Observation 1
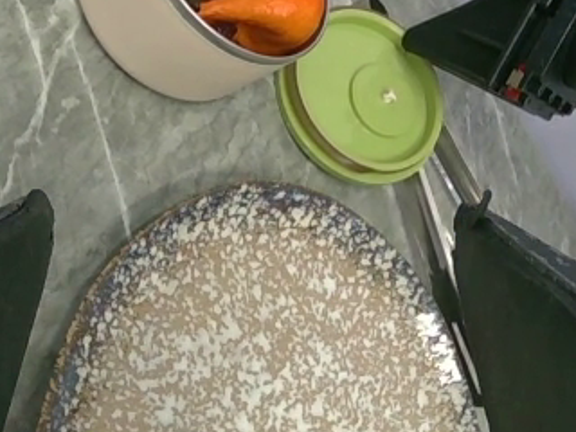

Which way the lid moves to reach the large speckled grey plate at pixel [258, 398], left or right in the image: left.
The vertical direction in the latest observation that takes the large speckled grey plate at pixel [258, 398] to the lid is up.
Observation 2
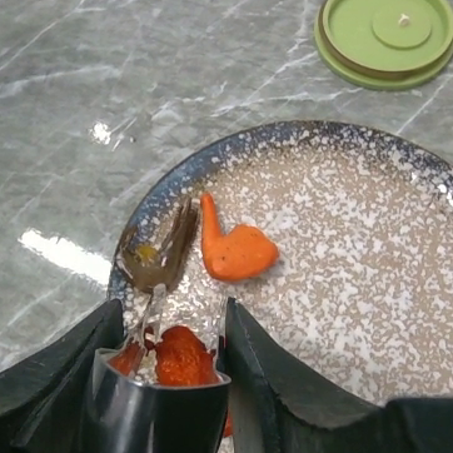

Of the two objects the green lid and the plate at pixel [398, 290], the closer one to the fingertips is the plate.
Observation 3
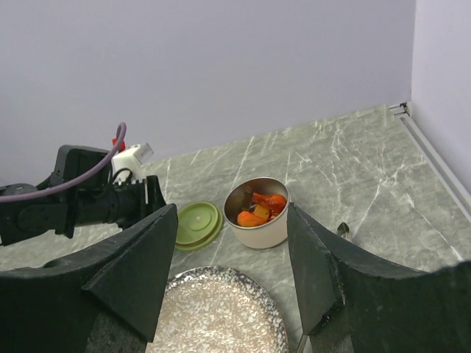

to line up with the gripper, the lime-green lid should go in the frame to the right.
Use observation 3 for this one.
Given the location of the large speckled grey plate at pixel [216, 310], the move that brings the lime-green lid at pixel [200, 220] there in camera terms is 1.7 in to the right, 4.4 in down and 5.7 in back.
